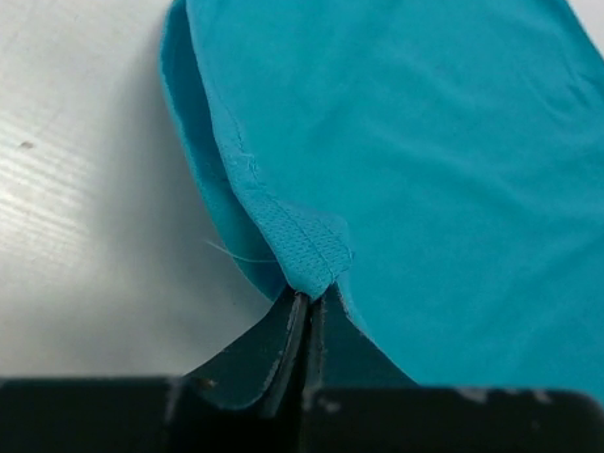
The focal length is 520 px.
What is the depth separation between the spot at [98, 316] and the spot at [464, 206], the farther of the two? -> 117 mm
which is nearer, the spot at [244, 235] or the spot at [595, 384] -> The spot at [244, 235]
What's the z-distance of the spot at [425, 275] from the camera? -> 322 mm
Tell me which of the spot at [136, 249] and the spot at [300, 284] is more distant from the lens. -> The spot at [136, 249]
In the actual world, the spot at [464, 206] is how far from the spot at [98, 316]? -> 234 mm
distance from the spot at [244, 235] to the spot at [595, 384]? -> 373 mm
